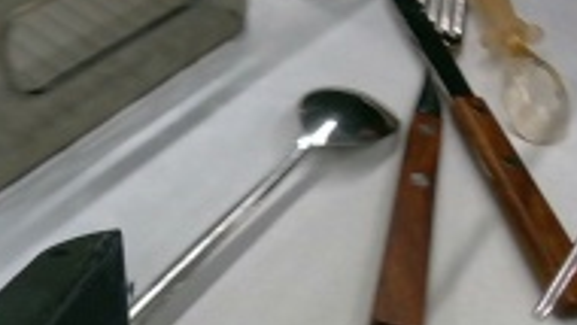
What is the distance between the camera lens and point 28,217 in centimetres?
22.1

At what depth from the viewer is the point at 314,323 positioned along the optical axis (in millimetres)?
201

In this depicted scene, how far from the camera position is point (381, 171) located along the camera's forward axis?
0.811 ft

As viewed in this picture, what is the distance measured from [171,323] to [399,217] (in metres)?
0.082

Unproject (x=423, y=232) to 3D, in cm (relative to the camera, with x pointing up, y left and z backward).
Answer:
(-2.3, -4.5, -21.7)

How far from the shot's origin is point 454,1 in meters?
0.322

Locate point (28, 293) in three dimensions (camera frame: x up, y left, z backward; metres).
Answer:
(-0.016, 0.031, -0.079)

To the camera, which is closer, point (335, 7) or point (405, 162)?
point (405, 162)

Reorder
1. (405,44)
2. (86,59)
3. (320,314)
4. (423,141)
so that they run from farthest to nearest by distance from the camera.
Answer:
(405,44) → (423,141) → (86,59) → (320,314)

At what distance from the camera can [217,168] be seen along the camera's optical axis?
0.795ft

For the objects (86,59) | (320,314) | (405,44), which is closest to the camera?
(320,314)

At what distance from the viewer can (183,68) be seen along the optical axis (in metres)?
0.273

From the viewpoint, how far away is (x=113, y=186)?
23.3 centimetres

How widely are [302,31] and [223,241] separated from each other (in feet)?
0.396

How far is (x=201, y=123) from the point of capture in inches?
10.13

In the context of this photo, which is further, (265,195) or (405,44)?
(405,44)

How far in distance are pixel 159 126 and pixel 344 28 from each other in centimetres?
10.2

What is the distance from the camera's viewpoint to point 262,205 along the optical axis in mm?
232

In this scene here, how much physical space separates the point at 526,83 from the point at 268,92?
0.111 m

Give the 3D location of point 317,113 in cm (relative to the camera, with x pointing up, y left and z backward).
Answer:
(1.8, -1.1, -24.9)

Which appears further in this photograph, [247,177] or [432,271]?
[247,177]

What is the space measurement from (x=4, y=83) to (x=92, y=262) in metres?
0.134

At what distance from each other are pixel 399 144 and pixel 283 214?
58 millimetres
